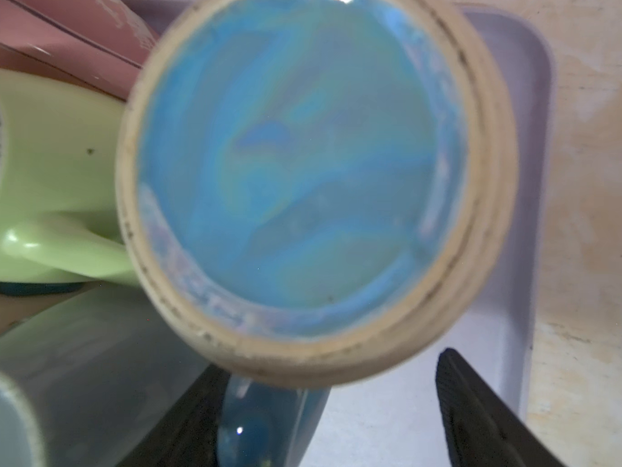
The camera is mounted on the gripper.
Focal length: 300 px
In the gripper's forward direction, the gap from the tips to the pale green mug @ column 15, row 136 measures 2.1 cm.
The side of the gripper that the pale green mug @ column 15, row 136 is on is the left.
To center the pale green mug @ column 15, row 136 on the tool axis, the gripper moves 9.2 cm left and 6.4 cm up.
